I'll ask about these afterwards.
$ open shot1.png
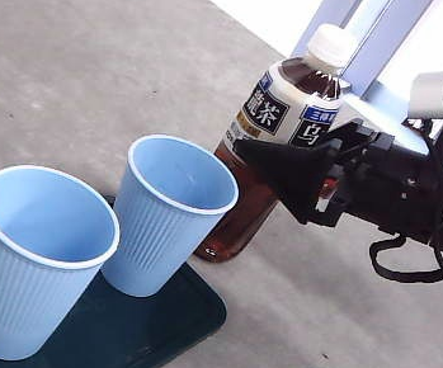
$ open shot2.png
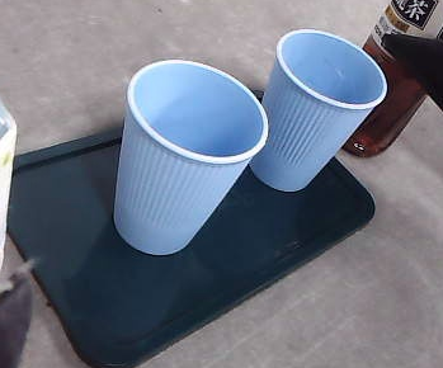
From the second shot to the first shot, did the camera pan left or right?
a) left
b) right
b)

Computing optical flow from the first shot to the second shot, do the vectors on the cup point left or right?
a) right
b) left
a)

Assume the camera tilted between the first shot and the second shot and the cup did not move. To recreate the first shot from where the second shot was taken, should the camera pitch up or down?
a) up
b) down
a)

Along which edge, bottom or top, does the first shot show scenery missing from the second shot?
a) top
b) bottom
a)

